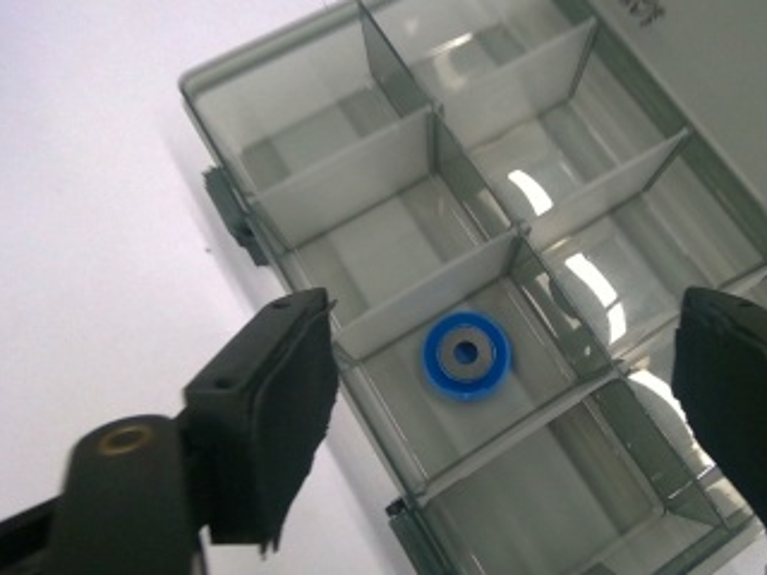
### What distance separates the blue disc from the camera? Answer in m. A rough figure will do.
roughly 0.17m

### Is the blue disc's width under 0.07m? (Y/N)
Y

